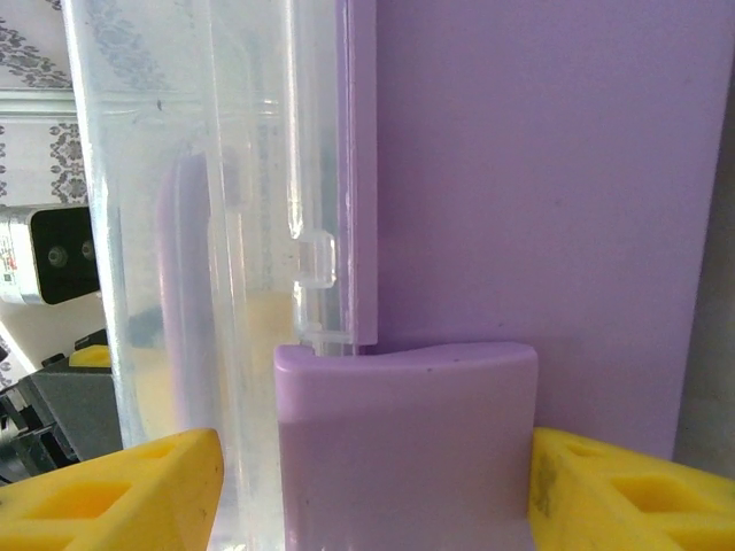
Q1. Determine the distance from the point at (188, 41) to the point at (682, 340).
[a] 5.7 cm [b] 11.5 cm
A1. b

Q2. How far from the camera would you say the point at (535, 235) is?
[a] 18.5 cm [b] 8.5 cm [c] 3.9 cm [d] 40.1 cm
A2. b

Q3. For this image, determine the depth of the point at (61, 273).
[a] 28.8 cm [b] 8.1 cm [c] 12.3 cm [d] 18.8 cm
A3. d

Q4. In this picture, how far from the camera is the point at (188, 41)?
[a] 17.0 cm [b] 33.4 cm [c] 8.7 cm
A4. c

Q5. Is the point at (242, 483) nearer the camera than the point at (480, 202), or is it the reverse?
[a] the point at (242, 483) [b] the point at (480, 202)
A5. b

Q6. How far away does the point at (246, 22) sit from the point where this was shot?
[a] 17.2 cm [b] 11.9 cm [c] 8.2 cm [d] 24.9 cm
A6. c

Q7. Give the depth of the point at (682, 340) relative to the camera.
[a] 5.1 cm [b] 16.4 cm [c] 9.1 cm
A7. c

